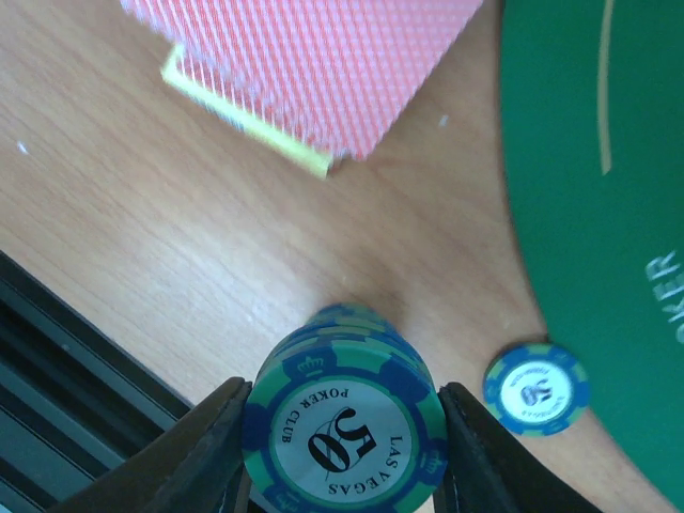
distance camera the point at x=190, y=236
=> 166mm
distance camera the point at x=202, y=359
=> 174mm
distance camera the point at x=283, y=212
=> 163mm
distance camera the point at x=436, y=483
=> 79mm
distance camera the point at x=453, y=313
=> 166mm
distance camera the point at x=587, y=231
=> 157mm
